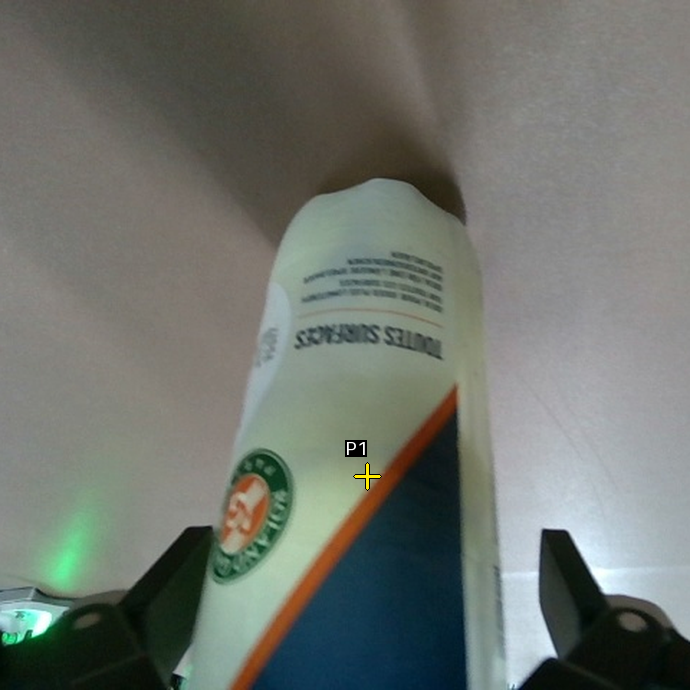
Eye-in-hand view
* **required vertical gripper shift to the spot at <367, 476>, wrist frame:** Up 4.0 centimetres
